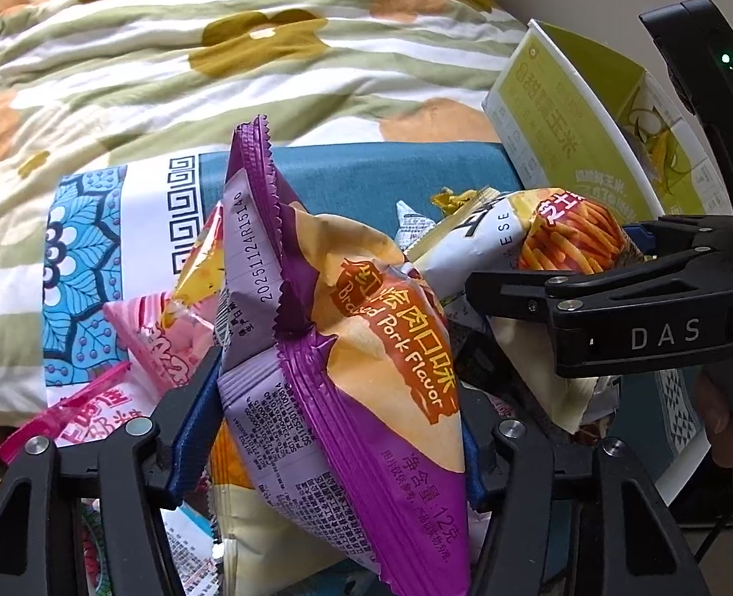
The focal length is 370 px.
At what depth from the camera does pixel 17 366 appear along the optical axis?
306 millimetres

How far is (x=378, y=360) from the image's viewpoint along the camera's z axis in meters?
0.080

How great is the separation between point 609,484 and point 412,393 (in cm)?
4.9

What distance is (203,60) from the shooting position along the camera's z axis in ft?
1.568

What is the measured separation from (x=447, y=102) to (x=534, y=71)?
14.64 inches

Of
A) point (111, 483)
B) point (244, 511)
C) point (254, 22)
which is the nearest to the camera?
point (111, 483)

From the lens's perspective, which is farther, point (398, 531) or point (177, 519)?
point (177, 519)

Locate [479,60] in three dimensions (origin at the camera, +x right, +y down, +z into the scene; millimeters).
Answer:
(261, -503, 664)

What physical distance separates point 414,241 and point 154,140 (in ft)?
1.402

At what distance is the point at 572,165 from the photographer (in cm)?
24.6

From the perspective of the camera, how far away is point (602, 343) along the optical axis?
9.0 centimetres

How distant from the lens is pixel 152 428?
2.75 inches

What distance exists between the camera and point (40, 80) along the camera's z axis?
38.8 cm

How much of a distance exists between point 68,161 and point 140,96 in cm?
15.2

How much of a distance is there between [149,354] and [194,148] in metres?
0.359

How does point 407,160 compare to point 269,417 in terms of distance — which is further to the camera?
point 407,160

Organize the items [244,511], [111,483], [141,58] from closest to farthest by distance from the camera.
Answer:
[111,483] → [244,511] → [141,58]

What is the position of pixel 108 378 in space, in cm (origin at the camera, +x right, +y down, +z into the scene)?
(-13.3, 4.6, 15.9)

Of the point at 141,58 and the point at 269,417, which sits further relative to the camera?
the point at 141,58

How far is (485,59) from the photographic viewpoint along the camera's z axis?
67.2 cm

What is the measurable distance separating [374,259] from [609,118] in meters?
0.226

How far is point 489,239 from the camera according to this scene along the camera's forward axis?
0.459 ft

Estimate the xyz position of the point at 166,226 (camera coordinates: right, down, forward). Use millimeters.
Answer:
(-132, -46, 218)
